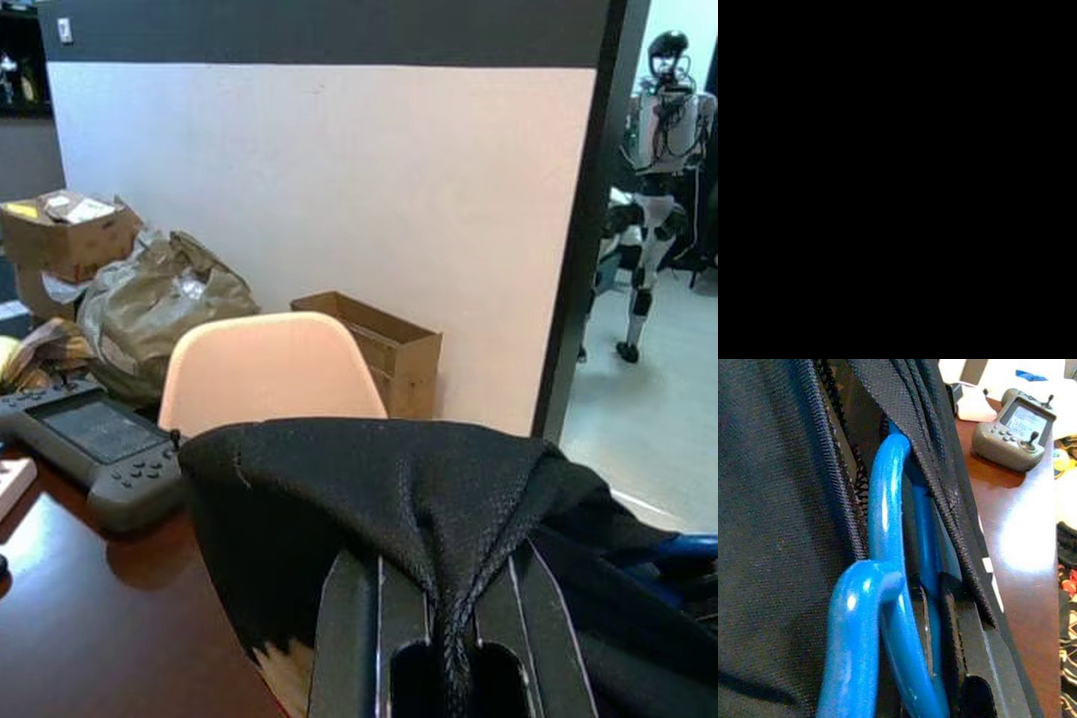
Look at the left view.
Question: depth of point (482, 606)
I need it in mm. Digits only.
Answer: 73

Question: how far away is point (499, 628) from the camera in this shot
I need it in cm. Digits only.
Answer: 7.0

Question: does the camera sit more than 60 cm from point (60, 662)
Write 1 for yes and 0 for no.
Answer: 0

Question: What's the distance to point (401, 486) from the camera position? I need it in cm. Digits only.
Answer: 9.2

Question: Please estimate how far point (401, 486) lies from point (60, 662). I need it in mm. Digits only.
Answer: 359

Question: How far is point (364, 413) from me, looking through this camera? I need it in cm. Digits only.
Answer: 81.0

